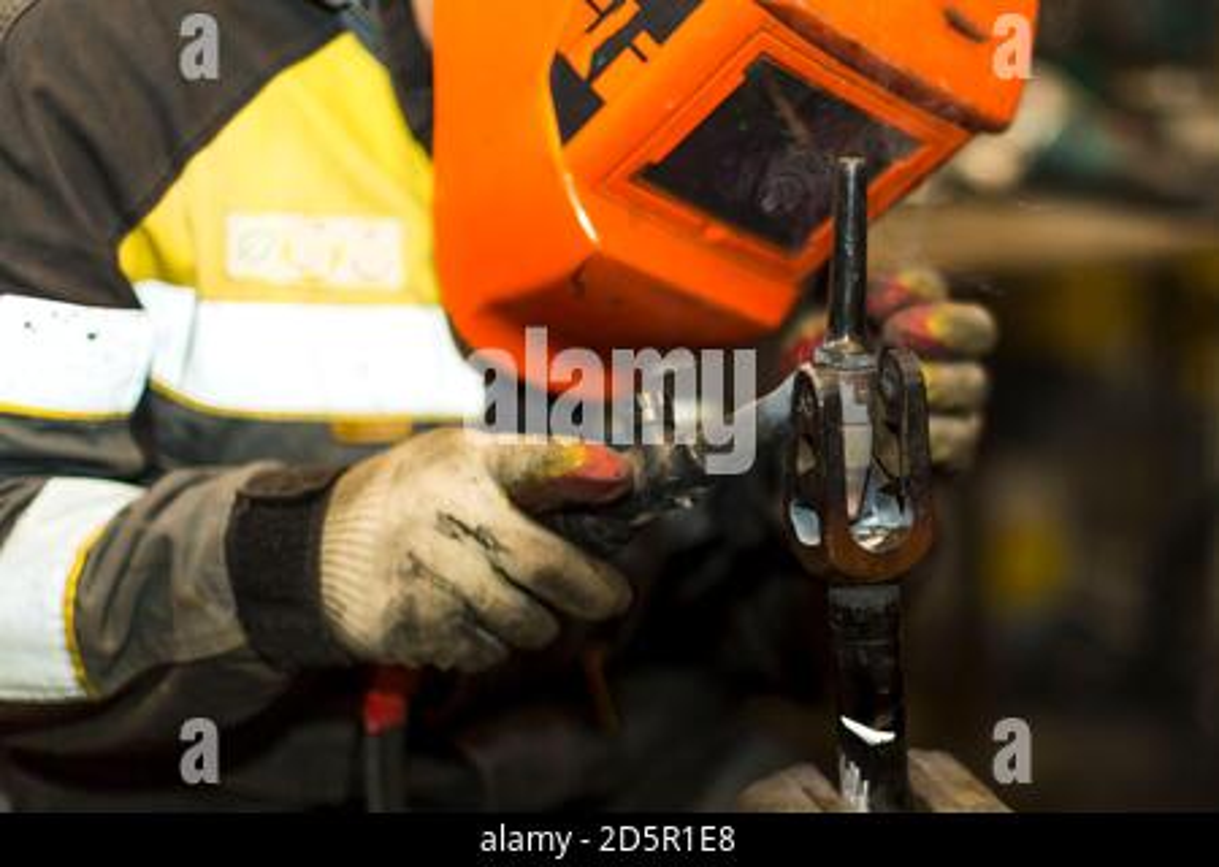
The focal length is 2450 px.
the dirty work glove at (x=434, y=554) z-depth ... 1.22 meters
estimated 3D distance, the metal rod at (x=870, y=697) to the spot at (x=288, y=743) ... 0.39 meters
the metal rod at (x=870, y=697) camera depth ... 1.18 meters
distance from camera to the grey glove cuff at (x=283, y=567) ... 1.24 meters
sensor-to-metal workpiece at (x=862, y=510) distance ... 1.14 meters
